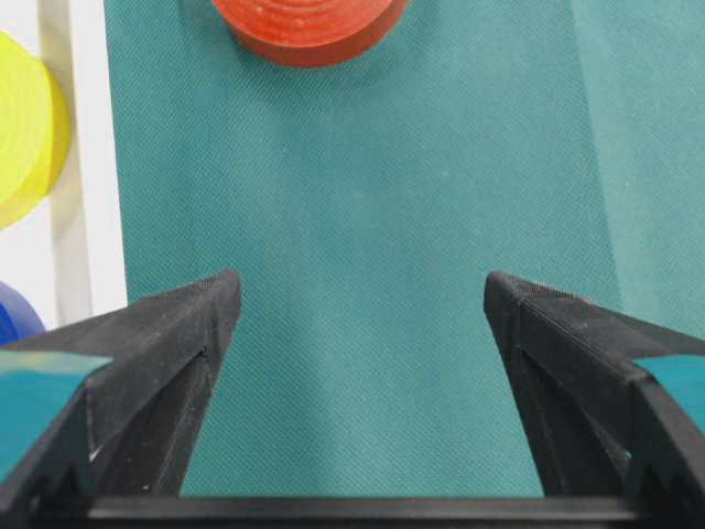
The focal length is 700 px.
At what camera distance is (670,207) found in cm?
23.2

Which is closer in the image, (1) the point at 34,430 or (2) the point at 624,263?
(1) the point at 34,430

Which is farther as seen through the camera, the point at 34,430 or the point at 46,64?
the point at 46,64

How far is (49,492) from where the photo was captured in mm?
87

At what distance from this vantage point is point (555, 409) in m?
0.132

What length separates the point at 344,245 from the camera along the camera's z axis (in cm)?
24.1

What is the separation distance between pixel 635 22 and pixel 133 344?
21.1cm

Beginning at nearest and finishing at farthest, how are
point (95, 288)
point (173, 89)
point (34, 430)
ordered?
point (34, 430) → point (95, 288) → point (173, 89)

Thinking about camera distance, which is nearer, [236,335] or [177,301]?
[177,301]

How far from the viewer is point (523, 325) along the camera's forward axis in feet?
0.444

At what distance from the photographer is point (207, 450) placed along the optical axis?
0.235m

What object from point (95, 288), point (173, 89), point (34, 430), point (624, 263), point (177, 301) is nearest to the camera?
point (34, 430)

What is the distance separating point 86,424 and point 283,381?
14.3 centimetres

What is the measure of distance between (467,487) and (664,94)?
148 millimetres

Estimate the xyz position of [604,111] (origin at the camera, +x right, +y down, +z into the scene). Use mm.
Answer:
(90, -50, 239)

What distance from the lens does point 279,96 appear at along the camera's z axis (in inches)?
9.85

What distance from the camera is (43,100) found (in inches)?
9.30

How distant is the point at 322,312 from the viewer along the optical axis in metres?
0.238

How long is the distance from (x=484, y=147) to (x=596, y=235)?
0.048 meters

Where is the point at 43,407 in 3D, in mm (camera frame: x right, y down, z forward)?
(-39, 19, 91)

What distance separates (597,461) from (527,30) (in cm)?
17.0

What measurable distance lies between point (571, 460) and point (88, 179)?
0.155 metres

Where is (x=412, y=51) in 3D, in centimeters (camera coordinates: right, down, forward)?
(2.5, -7.4, 24.8)
